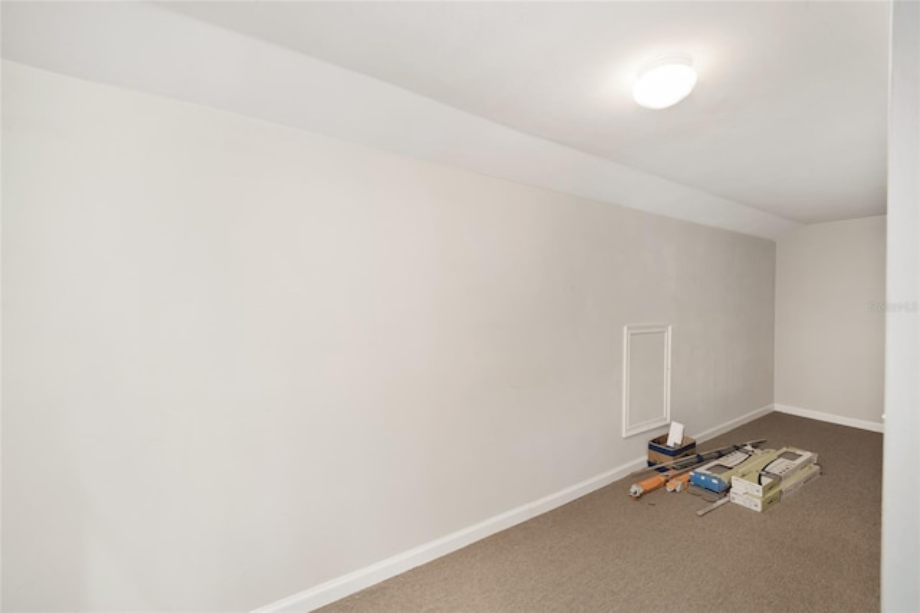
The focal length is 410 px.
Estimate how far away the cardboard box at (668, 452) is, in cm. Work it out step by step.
Endpoints: (647, 453), (695, 440)
Real size ≈ 40.4 cm
Apparent size = √((695 − 647)² + (453 − 440)²) = 50 px
Distance from the camera = focal length × real size ÷ apparent size = 410 × 40.4 ÷ 50 = 331.3 cm
